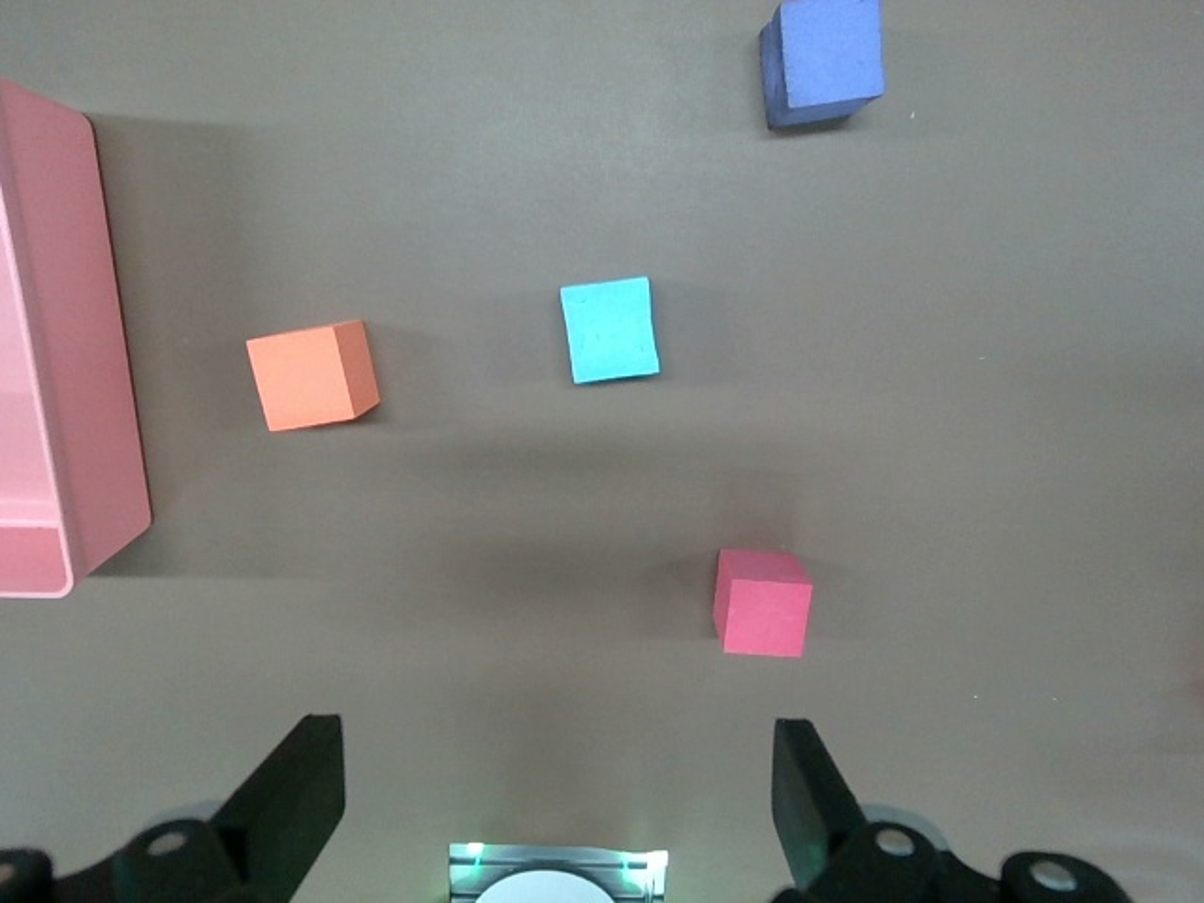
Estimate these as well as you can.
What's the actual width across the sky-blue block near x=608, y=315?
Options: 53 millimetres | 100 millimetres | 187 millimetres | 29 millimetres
53 millimetres
